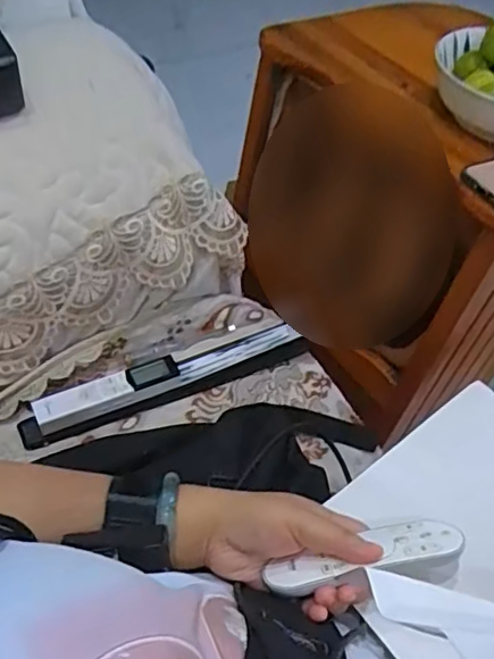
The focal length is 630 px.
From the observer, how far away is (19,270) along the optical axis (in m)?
0.585

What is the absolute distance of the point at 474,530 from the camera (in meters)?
0.457

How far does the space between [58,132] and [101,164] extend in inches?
1.82

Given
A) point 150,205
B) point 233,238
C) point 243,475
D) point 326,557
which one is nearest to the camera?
point 326,557

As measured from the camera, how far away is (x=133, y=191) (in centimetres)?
62.3

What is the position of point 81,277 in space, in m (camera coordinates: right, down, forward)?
(-0.162, -0.048, 0.620)

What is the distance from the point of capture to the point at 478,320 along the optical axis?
0.772 metres

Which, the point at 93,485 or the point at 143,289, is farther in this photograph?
the point at 143,289

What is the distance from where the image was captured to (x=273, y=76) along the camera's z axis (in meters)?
0.911

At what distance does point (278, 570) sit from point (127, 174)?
1.277ft

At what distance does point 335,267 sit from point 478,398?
18.69 inches

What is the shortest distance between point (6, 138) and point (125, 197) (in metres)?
0.116

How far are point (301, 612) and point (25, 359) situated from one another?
1.249 ft

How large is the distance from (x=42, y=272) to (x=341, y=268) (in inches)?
18.86

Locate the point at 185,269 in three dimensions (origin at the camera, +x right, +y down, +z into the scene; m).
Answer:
(-0.066, -0.060, 0.683)

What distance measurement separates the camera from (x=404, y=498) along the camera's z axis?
0.483 m

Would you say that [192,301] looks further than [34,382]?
Yes

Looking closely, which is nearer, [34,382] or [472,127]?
[34,382]

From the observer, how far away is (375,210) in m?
0.914

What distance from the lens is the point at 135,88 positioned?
0.626m

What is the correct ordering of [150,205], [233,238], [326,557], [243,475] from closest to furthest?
1. [326,557]
2. [243,475]
3. [150,205]
4. [233,238]

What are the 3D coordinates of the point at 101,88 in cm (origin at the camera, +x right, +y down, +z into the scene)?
(-13.8, -22.1, 62.5)

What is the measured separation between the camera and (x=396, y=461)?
0.496 m
